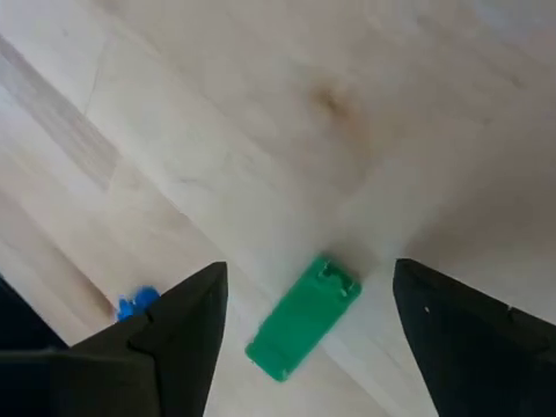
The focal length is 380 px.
Q: Do the fingers need to come up or go down in the wrist cam's view to aim at the small green block?
A: down
